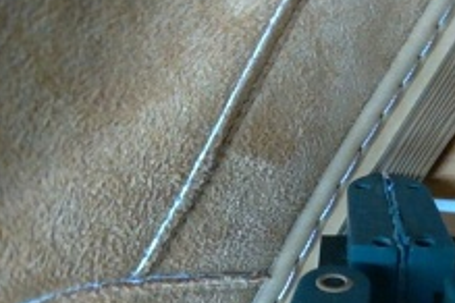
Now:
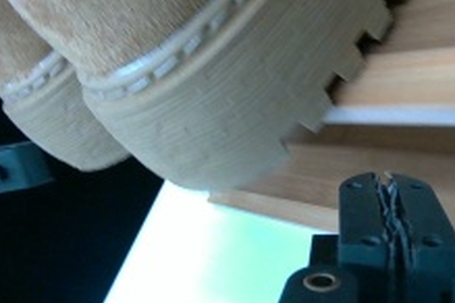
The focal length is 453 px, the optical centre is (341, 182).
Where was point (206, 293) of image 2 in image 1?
out of view
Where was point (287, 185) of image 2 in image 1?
hidden
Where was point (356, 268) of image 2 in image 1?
on the gripper
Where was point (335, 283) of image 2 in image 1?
on the gripper
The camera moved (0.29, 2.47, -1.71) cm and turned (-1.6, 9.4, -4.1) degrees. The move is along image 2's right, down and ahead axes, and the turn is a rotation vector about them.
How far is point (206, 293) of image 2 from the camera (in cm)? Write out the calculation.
Same point in image 1: out of view, so can't triangulate
Depth by eye ≈ 42.6 cm
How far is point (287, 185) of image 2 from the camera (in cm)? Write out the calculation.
Same point in image 1: hidden, so can't triangulate
Depth by eye ≈ 41.8 cm
